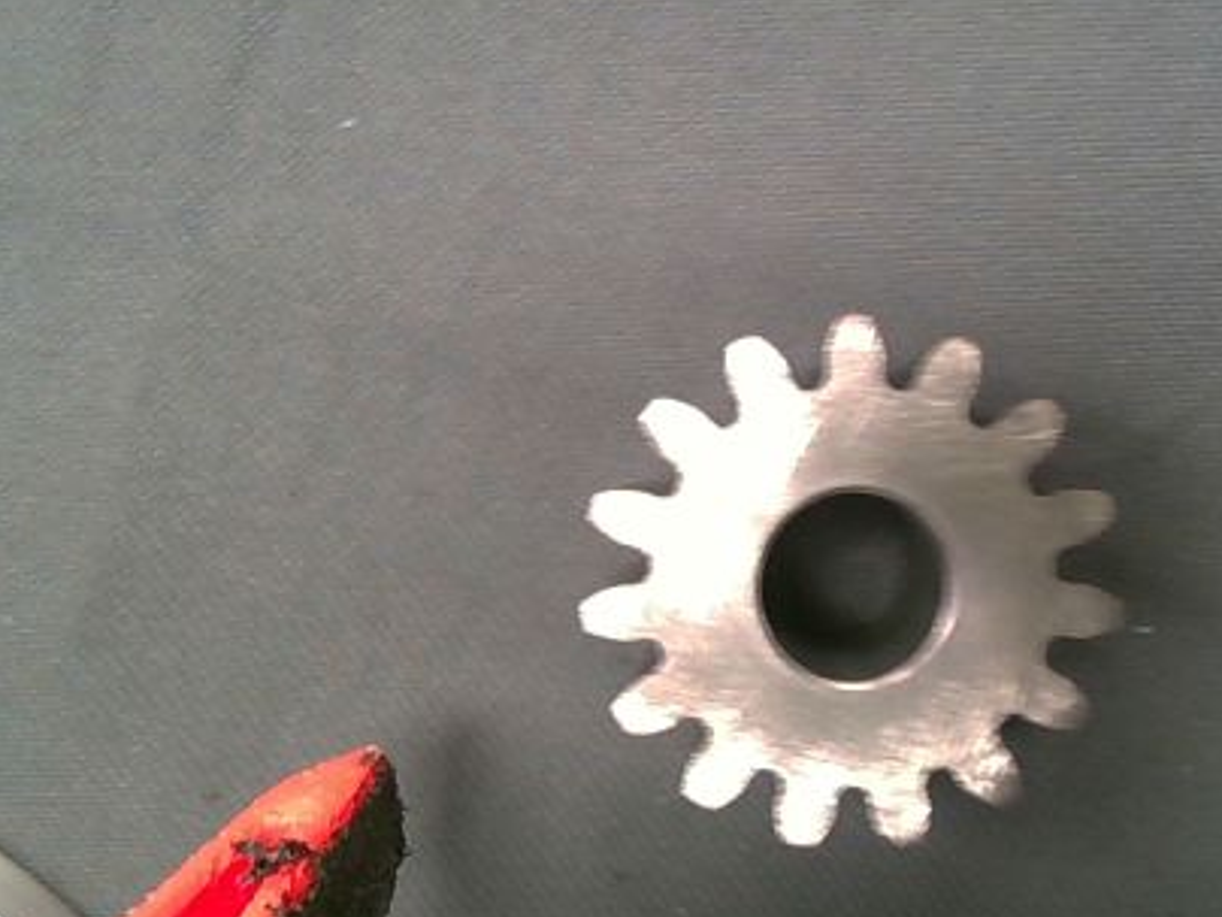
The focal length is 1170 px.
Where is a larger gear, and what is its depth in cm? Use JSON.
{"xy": [872, 736], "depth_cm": 10.9}
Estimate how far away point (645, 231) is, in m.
0.12
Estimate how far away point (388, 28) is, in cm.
11.5
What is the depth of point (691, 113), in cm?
11.6
